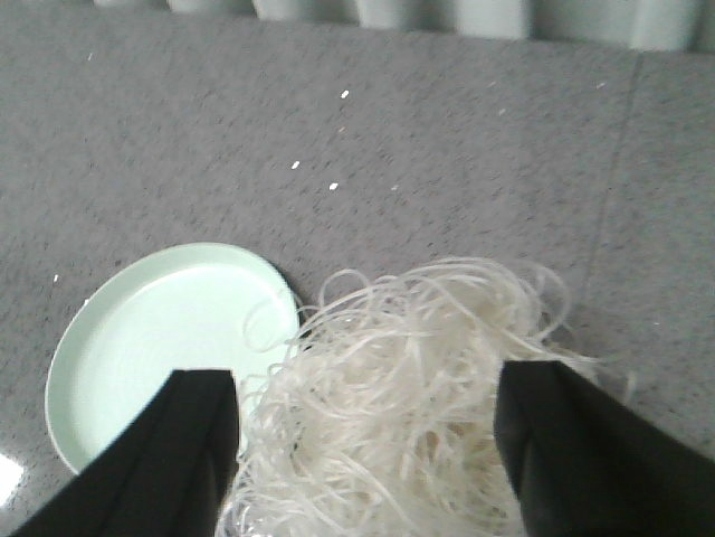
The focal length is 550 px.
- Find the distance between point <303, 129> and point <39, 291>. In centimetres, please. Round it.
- approx 27 cm
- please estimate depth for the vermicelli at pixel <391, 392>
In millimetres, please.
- Estimated at 262 mm.
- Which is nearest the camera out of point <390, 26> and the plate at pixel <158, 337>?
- The plate at pixel <158, 337> is closer to the camera.
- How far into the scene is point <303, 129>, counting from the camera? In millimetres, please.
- I'd estimate 513 mm.
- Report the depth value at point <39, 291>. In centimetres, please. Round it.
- About 47 cm from the camera.
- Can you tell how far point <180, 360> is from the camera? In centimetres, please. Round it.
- Looks like 40 cm.
